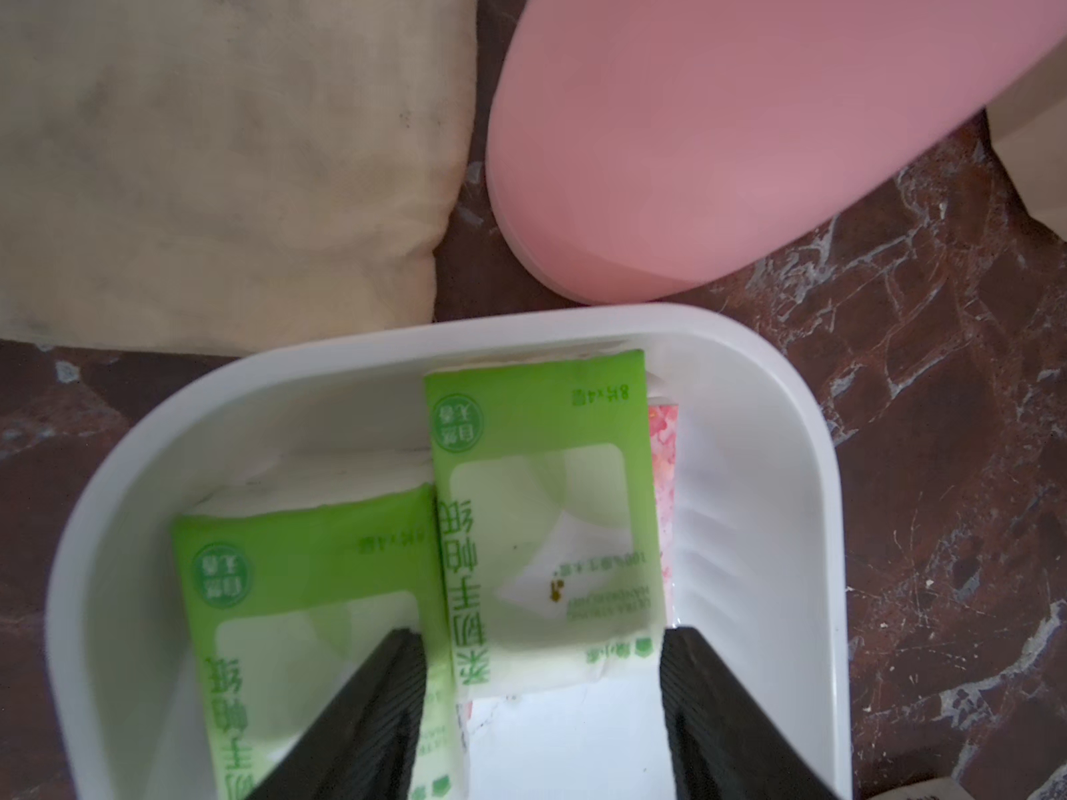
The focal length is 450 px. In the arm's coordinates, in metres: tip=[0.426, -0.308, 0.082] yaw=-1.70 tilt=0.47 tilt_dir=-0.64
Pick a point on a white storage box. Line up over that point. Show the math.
White storage box: pixel (791, 662)
Spot straight below the gripper: (533, 633)
Error right in the image ≈ 0.073 m
Error up in the image ≈ -0.020 m
Image right, in the arm's axes = (cos(yaw), sin(yaw)) = (cos(-1.70), sin(-1.70)) = (-0.129, -0.992)
Image up, in the arm's axes = (-sin(yaw), cos(yaw)) = (0.992, -0.129)
Move = error right × image right + error up × image up = 0.073 × (-0.129, -0.992) + (-0.020) × (0.992, -0.129) = (-0.029, -0.070) m
Goal = tip + move = (0.426, -0.308) + (-0.029, -0.070) = (0.397, -0.378) m
Distance to move = √((-0.029)² + (-0.070)²) = 0.076 m
Lined up before moving (within 0.02 m)? 0.076 ≥ 0.02, so no
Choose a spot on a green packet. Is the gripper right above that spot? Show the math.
Green packet: pixel (541, 443)
Spot straight below the gripper: (533, 633)
Error right in the image ≈ 0.002 m
Error up in the image ≈ 0.041 m
Image right, in the arm's axes = (cos(yaw), sin(yaw)) = (cos(-1.70), sin(-1.70)) = (-0.129, -0.992)
Image up, in the arm's axes = (-sin(yaw), cos(yaw)) = (0.992, -0.129)
Move = error right × image right + error up × image up = 0.002 × (-0.129, -0.992) + 0.041 × (0.992, -0.129) = (0.040, -0.007) m
Goal = tip + move = (0.426, -0.308) + (0.040, -0.007) = (0.466, -0.315) m
Distance to move = √(0.040² + (-0.007)²) = 0.041 m
Lined up (within 0.02 m)? 0.041 ≥ 0.02, so no
